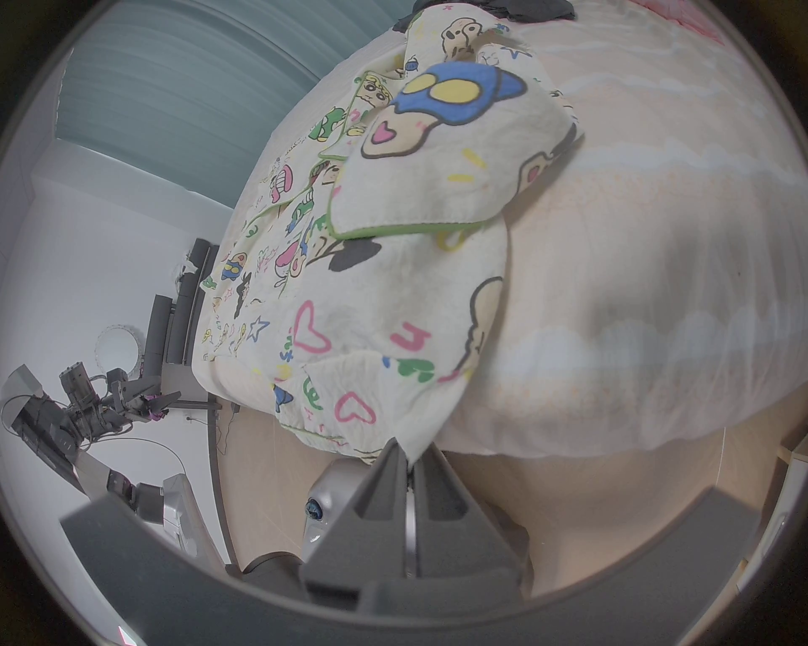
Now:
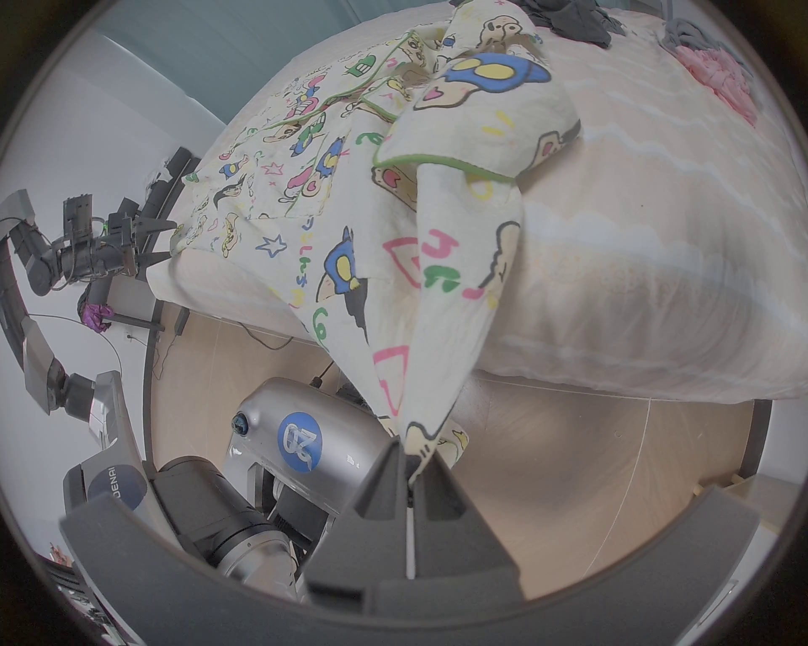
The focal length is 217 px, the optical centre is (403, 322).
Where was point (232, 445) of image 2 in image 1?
[309, 529]
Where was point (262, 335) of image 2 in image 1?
hidden
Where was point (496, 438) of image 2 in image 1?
[577, 470]
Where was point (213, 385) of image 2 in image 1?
[278, 457]
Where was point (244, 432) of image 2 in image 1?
[319, 516]
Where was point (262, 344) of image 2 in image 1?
hidden
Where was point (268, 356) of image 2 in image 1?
hidden
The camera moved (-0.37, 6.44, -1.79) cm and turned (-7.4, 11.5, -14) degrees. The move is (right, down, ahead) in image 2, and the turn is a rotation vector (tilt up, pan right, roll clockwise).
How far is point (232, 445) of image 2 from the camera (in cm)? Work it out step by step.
Same point in image 1: (309, 529)
Lens distortion: too large to triangulate
Depth ≈ 35.0 cm
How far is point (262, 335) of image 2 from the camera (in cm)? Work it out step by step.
Same point in image 1: hidden, so can't triangulate
Depth ≈ 75.5 cm
